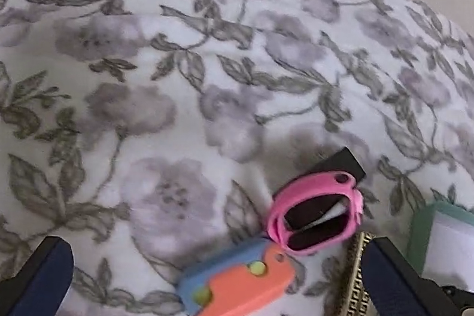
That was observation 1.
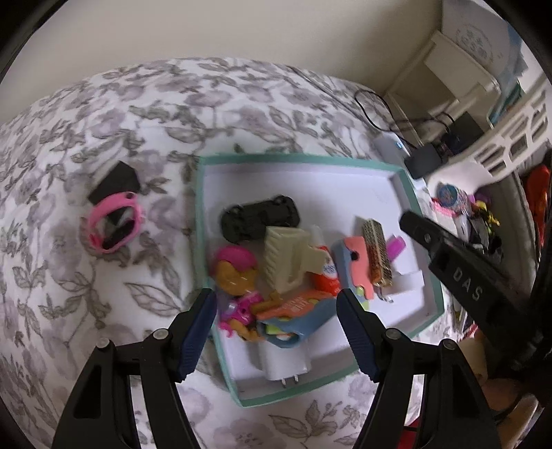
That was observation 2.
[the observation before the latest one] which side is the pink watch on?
right
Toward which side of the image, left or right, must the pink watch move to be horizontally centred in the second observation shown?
right
